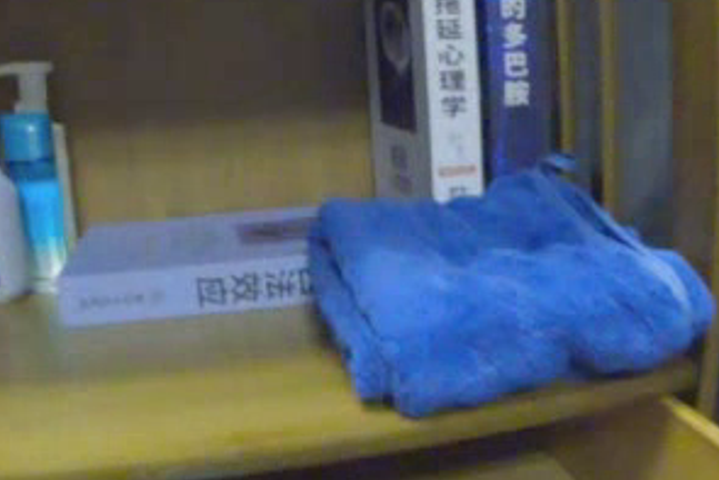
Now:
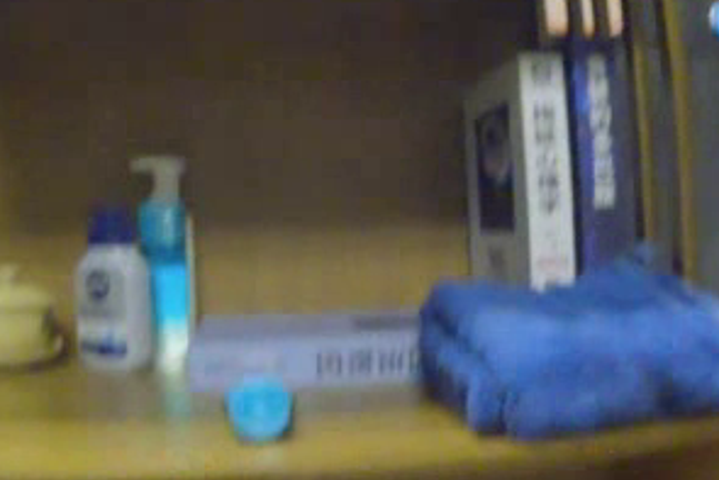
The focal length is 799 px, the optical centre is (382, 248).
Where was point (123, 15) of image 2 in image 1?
out of view
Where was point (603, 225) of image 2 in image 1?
[514, 127]
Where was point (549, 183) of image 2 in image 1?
[454, 81]
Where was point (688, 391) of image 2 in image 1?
[603, 355]
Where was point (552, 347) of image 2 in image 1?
[447, 306]
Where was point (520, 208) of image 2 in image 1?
[421, 106]
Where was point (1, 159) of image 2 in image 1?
out of view
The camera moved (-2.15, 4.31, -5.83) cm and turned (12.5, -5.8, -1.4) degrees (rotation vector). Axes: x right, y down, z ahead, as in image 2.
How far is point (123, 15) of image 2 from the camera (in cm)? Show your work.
Same point in image 1: out of view, so can't triangulate
Depth ≈ 65.0 cm
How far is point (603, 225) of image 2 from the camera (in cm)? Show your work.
Same point in image 1: (514, 127)
Lens distortion: too large to triangulate
Depth ≈ 53.6 cm
